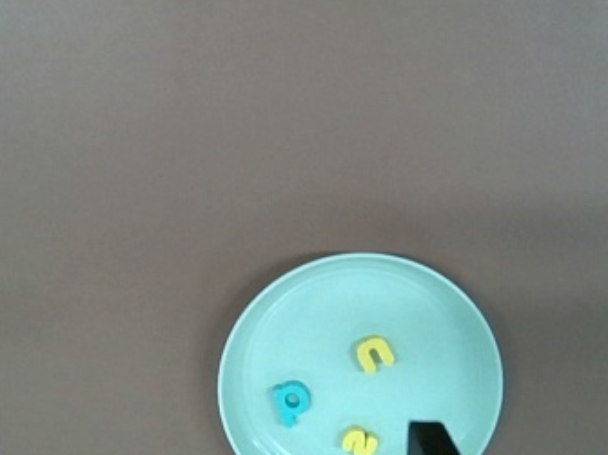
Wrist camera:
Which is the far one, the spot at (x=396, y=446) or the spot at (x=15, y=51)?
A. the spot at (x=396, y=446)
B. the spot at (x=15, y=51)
A
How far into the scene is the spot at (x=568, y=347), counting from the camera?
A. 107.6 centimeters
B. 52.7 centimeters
B
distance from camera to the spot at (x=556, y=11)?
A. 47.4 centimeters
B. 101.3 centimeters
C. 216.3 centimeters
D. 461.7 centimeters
A
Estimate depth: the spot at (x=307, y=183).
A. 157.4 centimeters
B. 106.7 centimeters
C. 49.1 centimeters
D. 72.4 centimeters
C
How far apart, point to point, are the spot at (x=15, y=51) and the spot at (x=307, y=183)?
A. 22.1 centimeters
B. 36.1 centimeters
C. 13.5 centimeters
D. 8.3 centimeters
A
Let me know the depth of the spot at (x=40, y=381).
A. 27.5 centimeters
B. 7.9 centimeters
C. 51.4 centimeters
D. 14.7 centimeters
C
